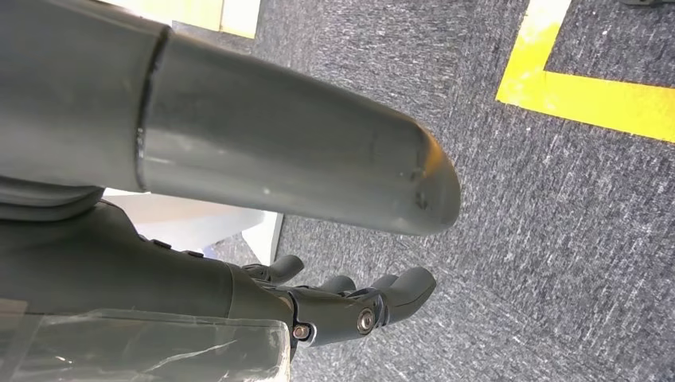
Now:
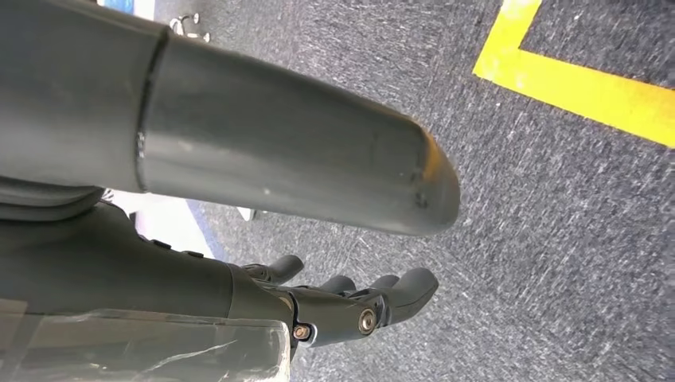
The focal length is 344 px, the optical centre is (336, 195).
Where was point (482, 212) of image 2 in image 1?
[525, 244]
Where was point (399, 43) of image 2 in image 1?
[414, 77]
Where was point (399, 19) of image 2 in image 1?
[411, 54]
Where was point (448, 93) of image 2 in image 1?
[471, 122]
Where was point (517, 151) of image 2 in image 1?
[557, 176]
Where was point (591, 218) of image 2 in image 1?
[659, 244]
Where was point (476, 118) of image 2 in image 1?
[505, 146]
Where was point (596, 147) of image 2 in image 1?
[651, 165]
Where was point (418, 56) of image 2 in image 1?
[435, 88]
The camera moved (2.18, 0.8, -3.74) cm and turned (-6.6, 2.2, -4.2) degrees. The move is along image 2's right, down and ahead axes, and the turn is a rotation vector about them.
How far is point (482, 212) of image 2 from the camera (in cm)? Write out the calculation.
Same point in image 1: (525, 244)
Lens distortion: small
With the camera's turn undone = (525, 244) rotated by (6.6, -2.2, 4.2) degrees = (504, 216)
Disparity in x = 504 - 482 = 22 px
Pixels from centre = 504 - 336 = 168 px
Depth = (focal length · move right - pixels from centre · move ahead) / disparity = (344 · 2.18 - 168 · (-3.74)) / 22 = (749.92 - (-628.32)) / 22 = 1378.24 / 22 = 62.6 cm
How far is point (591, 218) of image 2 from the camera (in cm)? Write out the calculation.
Same point in image 1: (659, 244)
Lens distortion: small
With the camera's turn undone = (659, 244) rotated by (6.6, -2.2, 4.2) degrees = (628, 225)
Disparity in x = 628 - 591 = 37 px
Pixels from centre = 628 - 336 = 292 px
Depth = (focal length · move right - pixels from centre · move ahead) / disparity = (344 · 2.18 - 292 · (-3.74)) / 37 = (749.92 - (-1092.08)) / 37 = 1842 / 37 = 49.8 cm
